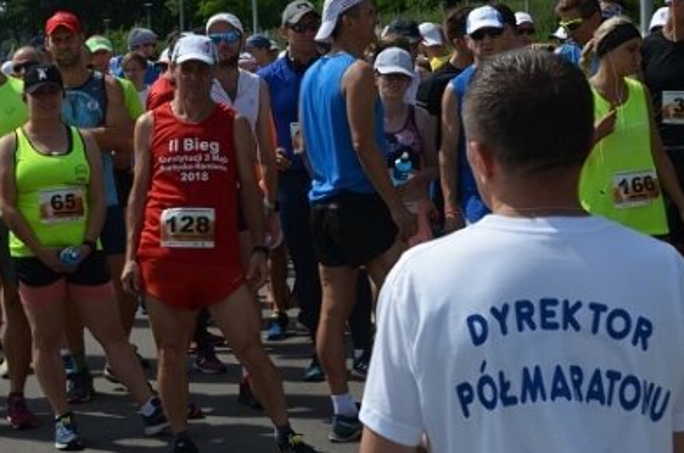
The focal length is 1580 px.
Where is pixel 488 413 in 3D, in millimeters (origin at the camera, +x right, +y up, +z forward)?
(244, -310, 2623)

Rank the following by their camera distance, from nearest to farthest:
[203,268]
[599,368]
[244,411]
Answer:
[599,368] < [203,268] < [244,411]

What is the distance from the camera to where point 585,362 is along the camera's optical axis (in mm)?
2599

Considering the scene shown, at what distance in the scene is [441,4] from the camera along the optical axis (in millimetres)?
61354

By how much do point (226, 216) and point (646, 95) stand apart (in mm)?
2207

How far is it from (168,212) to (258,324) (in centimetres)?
68

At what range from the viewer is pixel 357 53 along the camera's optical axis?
7813 millimetres

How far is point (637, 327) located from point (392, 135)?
6783 millimetres

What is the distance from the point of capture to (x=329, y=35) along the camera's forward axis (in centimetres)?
782

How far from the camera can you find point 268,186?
8.35 metres

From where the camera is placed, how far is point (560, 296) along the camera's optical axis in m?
2.58

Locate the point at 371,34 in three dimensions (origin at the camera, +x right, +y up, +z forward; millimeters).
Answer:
(146, 943, 7692)

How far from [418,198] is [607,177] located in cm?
175

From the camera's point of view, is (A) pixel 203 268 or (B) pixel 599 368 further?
(A) pixel 203 268

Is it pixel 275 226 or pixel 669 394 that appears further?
pixel 275 226

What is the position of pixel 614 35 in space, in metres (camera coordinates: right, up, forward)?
(1.32, 0.92, 7.56)

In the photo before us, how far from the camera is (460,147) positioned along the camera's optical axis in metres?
8.52

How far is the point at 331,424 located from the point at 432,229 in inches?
114

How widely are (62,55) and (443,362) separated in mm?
6718

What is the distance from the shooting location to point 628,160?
774cm

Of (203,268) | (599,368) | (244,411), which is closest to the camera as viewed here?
(599,368)

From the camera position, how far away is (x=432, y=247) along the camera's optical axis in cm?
268

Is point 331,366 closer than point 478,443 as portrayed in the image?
No
